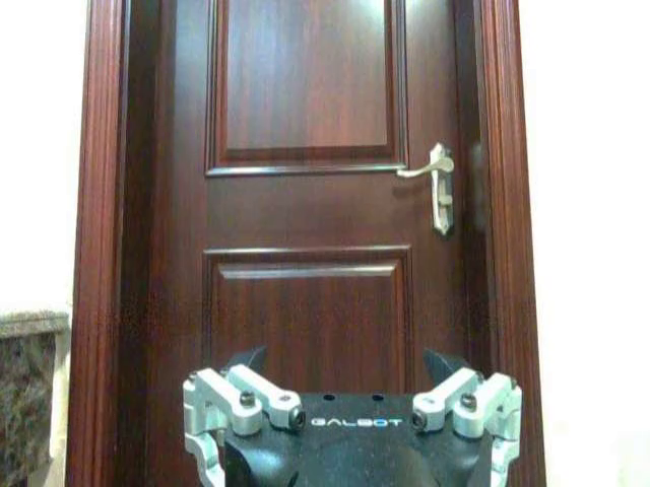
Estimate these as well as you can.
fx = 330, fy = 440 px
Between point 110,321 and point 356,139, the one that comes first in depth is point 110,321.
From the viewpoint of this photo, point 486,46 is 637 mm away.
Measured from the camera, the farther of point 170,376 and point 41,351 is point 170,376.
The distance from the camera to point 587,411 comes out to 596 mm.
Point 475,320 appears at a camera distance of 662 mm.
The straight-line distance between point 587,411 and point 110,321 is 877 mm.
